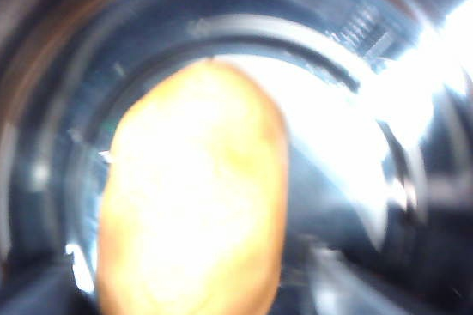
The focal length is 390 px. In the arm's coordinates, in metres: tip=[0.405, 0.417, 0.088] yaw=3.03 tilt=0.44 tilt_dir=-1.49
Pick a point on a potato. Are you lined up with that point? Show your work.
Potato: at (193, 215)
Where the gripper would land: (204, 258)
Offset right in the image ≈ -0.001 m
Offset up in the image ≈ 0.015 m
Image right, in the arm's axes = (cos(yaw), sin(yaw)) = (cos(3.03), sin(3.03)) = (-0.994, 0.111)
Image up, in the arm's axes = (-sin(yaw), cos(yaw)) = (-0.111, -0.994)
Move = offset right × image right + offset up × image up = -0.001 × (-0.994, 0.111) + 0.015 × (-0.111, -0.994) = (-0.001, -0.015) m
New position = tip + move = (0.405, 0.417) + (-0.001, -0.015) = (0.404, 0.402) m
Length of the move = √((-0.001)² + (-0.015)²) = 0.015 m
Lined up (within 0.02 m)? 0.015 < 0.02, so yes
